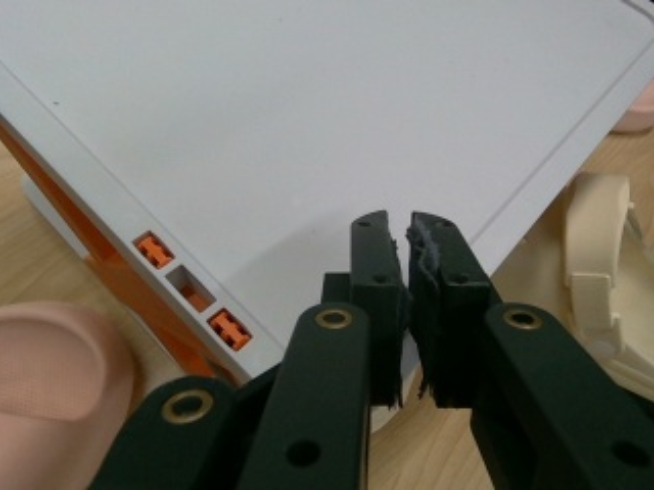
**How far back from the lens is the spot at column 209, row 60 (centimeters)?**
14.1 cm

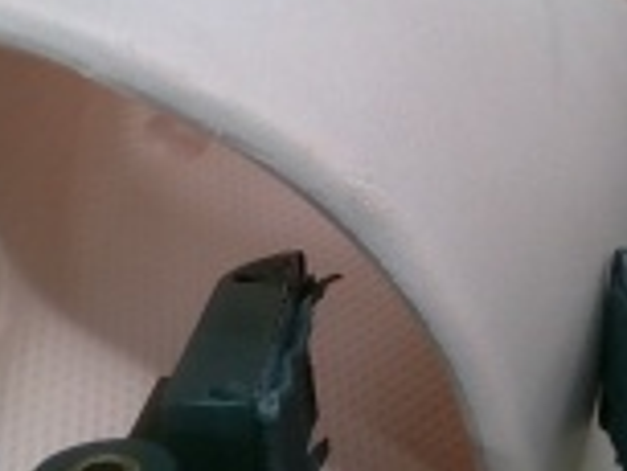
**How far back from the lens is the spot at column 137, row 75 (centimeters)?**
8.2 cm

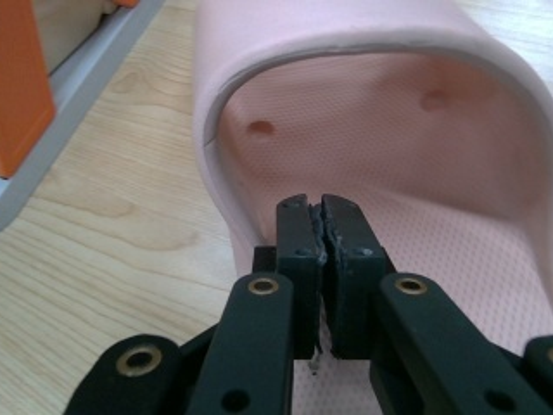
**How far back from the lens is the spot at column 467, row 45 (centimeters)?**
7.5 cm

